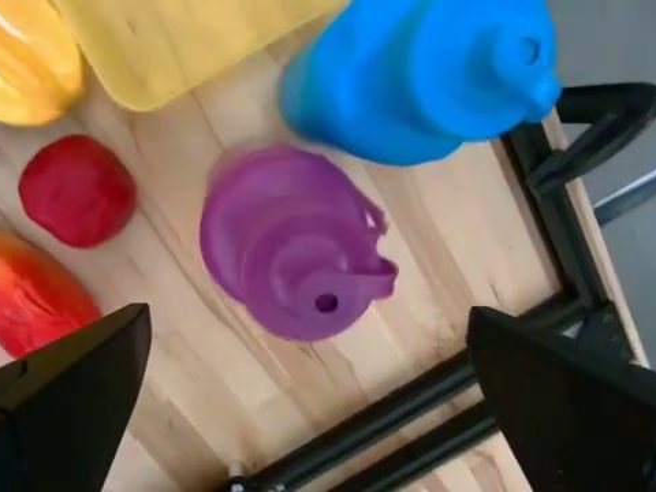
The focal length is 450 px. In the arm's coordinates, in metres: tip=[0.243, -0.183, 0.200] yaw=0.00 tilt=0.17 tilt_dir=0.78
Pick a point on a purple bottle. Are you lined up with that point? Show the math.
Purple bottle: pixel (295, 260)
Where the gripper would land: (274, 259)
Offset right in the picture ≈ 0.008 m
Offset up in the picture ≈ 0.000 m
Picture right, in the arm's axes = (cos(yaw), sin(yaw)) = (cos(0.00), sin(0.00)) = (1.000, 0.000)
Picture up, in the arm's axes = (-sin(yaw), cos(yaw)) = (0.000, 1.000)
Move = offset right * picture right + offset up * picture up = 0.008 * (1.000, 0.000) + 0.000 * (0.000, 1.000) = (0.008, 0.000) m
Goal = tip + move = (0.243, -0.183) + (0.008, 0.000) = (0.251, -0.183) m
Length of the move = sqrt(0.008^2 + 0.000^2) = 0.008 m
Lined up (within 0.02 m)? 0.008 < 0.02, so yes
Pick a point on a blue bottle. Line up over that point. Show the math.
Blue bottle: pixel (418, 74)
Where the gripper would land: (274, 259)
Offset right in the picture ≈ 0.037 m
Offset up in the picture ≈ 0.063 m
Picture right, in the arm's axes = (cos(yaw), sin(yaw)) = (cos(0.00), sin(0.00)) = (1.000, 0.000)
Picture up, in the arm's axes = (-sin(yaw), cos(yaw)) = (0.000, 1.000)
Move = offset right * picture right + offset up * picture up = 0.037 * (1.000, 0.000) + 0.063 * (0.000, 1.000) = (0.037, 0.063) m
Goal = tip + move = (0.243, -0.183) + (0.037, 0.063) = (0.280, -0.120) m
Length of the move = sqrt(0.037^2 + 0.063^2) = 0.073 m
Lined up to begin with (within 0.02 m)? 0.073 >= 0.02, so no
